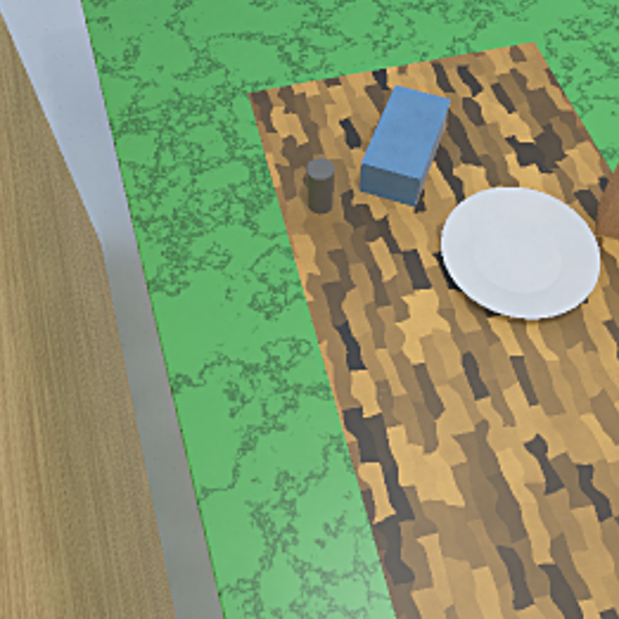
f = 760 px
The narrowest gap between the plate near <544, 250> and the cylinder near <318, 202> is 11.7 cm.
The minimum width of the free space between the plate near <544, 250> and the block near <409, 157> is 3.8 cm.
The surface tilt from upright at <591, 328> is 90 degrees.
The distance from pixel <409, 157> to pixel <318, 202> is 10.3 cm.
